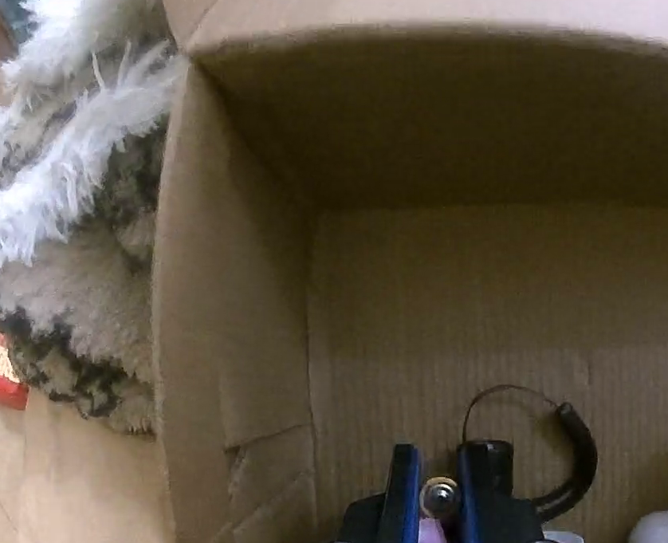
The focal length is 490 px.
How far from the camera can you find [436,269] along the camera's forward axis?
178 millimetres

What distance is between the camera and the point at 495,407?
165mm

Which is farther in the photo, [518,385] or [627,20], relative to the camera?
[518,385]

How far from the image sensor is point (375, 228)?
0.607ft

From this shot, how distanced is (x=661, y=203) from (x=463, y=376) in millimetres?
105

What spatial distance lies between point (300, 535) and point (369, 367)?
65 mm

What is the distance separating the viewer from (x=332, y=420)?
0.17 meters

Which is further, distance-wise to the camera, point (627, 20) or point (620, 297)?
point (620, 297)

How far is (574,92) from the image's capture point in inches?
3.86

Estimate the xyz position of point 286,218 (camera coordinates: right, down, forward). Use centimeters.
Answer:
(-1.6, -1.7, 16.0)

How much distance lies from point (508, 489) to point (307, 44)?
0.471 ft

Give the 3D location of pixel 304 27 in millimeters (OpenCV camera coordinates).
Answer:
(-8, -48, 89)

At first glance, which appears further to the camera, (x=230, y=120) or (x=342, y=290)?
(x=342, y=290)

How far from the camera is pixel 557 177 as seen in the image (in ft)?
0.49

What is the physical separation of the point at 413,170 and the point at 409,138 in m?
0.02

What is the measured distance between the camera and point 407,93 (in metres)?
0.11

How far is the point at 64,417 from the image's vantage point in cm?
22.5

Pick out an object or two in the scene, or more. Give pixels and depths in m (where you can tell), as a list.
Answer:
- open cardboard box (238,306): 0.118 m
- black flashlight (493,454)
- furry white-and-black throw (47,202): 0.169 m
- battery (442,495): 0.156 m
